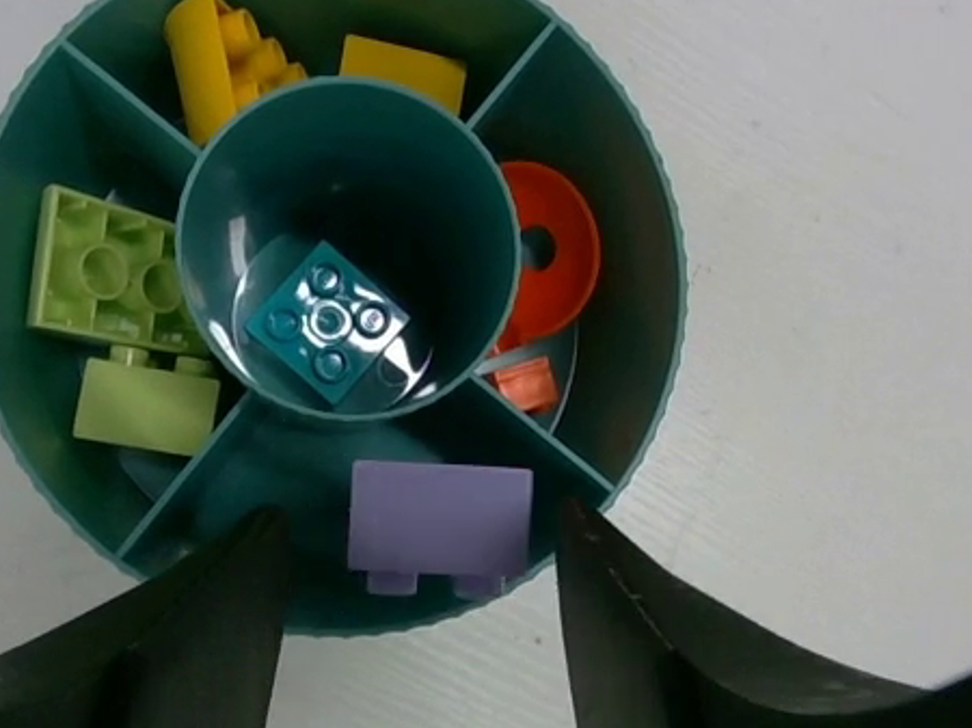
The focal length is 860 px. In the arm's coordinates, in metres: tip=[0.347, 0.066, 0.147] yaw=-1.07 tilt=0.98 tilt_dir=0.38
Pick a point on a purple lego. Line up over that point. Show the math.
Purple lego: pixel (454, 521)
Going straight down, the gripper lands at: (418, 519)
Error right in the picture ≈ 0.006 m
Error up in the picture ≈ -0.001 m
Picture right, in the arm's axes = (cos(yaw), sin(yaw)) = (cos(-1.07), sin(-1.07)) = (0.480, -0.877)
Picture up, in the arm's axes = (-sin(yaw), cos(yaw)) = (0.877, 0.480)
Move = error right × picture right + error up × picture up = 0.006 × (0.480, -0.877) + (-0.001) × (0.877, 0.480) = (0.002, -0.006) m
Goal = tip + move = (0.347, 0.066) + (0.002, -0.006) = (0.349, 0.060) m
Distance to move = √(0.002² + (-0.006)²) = 0.006 m
Lined up already (within 0.02 m)? 0.006 < 0.02, so yes
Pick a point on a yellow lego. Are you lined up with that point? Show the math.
Yellow lego: pixel (430, 74)
Going straight down, the gripper lands at: (418, 519)
Error right in the picture ≈ 0.010 m
Error up in the picture ≈ 0.108 m
Picture right, in the arm's axes = (cos(yaw), sin(yaw)) = (cos(-1.07), sin(-1.07)) = (0.480, -0.877)
Picture up, in the arm's axes = (-sin(yaw), cos(yaw)) = (0.877, 0.480)
Move = error right × picture right + error up × picture up = 0.010 × (0.480, -0.877) + 0.108 × (0.877, 0.480) = (0.100, 0.043) m
Goal = tip + move = (0.347, 0.066) + (0.100, 0.043) = (0.447, 0.109) m
Distance to move = √(0.100² + 0.043²) = 0.109 m
Lined up (within 0.02 m)? 0.109 ≥ 0.02, so no
